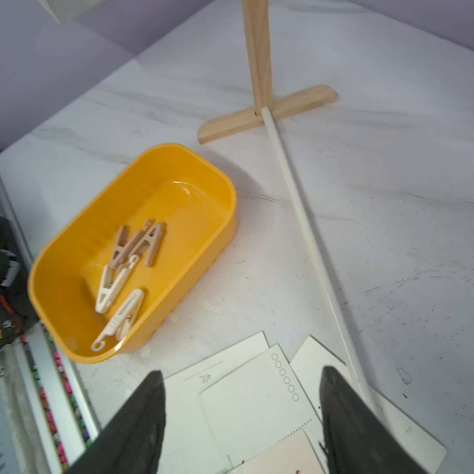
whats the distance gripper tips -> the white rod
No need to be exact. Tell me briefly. Around 25 cm to the white rod.
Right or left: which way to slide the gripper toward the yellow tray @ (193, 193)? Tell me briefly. Left, that's it.
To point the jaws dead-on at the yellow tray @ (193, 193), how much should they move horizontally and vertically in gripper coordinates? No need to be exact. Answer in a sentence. It's 7 cm left and 4 cm down in the gripper's frame.
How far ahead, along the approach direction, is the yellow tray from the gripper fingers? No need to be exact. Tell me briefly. 31 cm forward.
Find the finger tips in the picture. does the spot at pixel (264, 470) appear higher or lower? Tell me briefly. In the picture, the spot at pixel (264, 470) appears lower than the finger tips.
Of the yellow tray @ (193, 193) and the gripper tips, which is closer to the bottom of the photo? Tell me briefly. The gripper tips are closer to the bottom edge than the yellow tray @ (193, 193).
